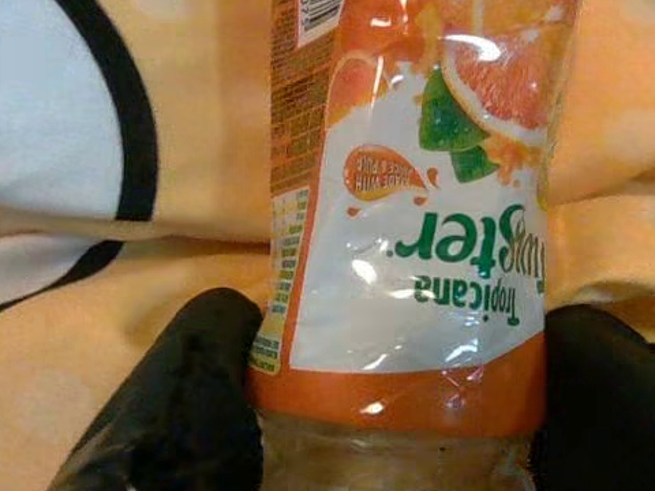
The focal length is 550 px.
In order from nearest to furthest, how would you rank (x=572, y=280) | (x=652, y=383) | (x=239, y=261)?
(x=652, y=383) → (x=572, y=280) → (x=239, y=261)

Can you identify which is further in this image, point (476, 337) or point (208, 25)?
point (208, 25)

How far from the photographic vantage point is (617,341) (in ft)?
0.24

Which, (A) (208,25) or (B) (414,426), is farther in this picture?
(A) (208,25)

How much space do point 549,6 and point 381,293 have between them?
45 mm

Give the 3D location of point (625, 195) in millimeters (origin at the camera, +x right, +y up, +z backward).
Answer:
(54, 9, -98)

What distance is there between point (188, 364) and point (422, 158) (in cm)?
4.0

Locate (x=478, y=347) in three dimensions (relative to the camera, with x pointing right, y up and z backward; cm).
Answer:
(2.0, -1.3, -7.0)

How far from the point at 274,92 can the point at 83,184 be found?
40 millimetres

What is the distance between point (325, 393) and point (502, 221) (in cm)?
3.2

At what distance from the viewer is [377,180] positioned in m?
0.07

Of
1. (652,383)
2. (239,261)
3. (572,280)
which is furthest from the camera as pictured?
(239,261)

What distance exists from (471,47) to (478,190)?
0.061ft

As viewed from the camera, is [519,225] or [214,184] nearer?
[519,225]

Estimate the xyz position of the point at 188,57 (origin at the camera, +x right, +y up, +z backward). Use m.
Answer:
(-0.026, 0.036, -0.109)

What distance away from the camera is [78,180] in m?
0.10

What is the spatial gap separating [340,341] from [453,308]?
0.049 feet

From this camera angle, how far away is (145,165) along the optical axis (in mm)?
103

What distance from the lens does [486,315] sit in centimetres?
7.1

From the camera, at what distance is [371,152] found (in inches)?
2.87

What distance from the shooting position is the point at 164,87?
0.11m

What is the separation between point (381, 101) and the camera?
0.07 metres

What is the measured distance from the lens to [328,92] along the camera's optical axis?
77mm
